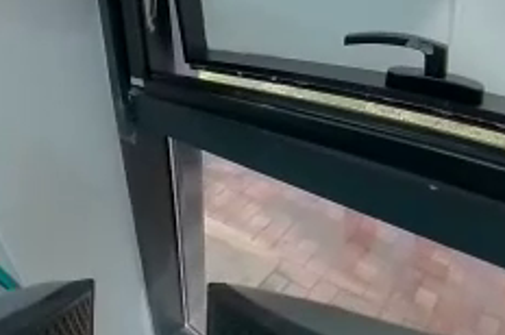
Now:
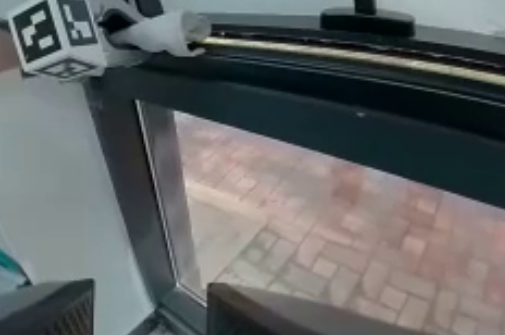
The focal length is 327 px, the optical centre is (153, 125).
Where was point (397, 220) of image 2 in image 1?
[410, 271]
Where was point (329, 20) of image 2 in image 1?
[395, 79]
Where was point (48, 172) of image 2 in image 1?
[71, 205]
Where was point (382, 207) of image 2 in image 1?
[395, 257]
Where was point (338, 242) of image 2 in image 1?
[350, 291]
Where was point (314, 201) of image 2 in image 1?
[327, 245]
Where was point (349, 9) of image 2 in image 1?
[417, 70]
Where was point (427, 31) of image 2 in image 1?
[494, 100]
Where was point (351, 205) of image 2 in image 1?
[365, 252]
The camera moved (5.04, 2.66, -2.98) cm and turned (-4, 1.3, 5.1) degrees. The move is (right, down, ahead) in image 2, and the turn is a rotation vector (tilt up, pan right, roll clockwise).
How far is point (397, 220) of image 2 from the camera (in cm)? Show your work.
Match in image 1: (410, 271)
Lens distortion: too large to triangulate
Depth by eye: about 117.8 cm
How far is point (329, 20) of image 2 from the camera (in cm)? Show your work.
Match in image 1: (395, 79)
Lens distortion: too large to triangulate
Depth by eye: about 34.4 cm
